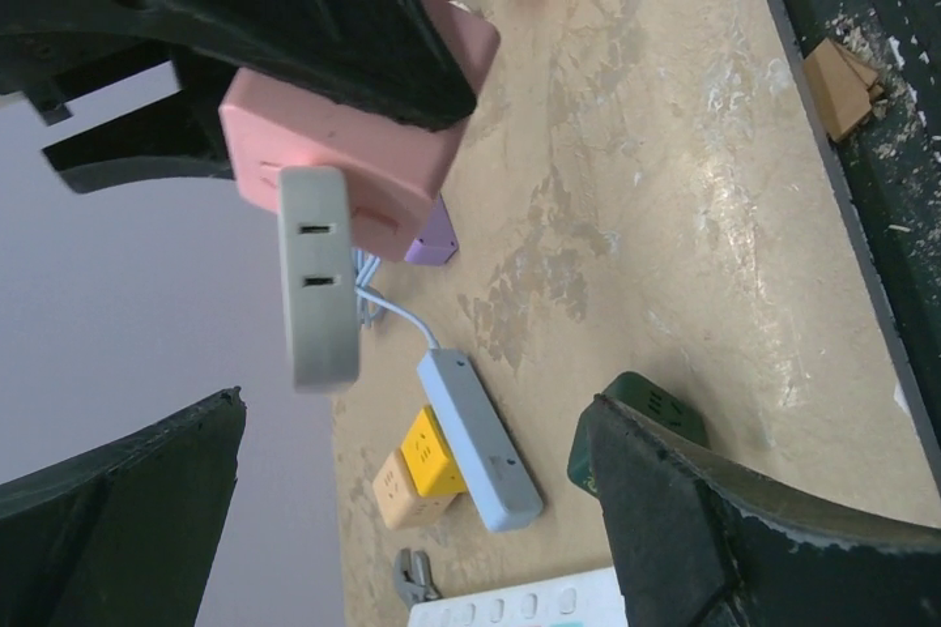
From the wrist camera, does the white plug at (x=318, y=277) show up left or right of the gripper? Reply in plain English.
Left!
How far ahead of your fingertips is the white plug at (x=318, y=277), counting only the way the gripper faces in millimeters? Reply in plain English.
Around 11mm forward.
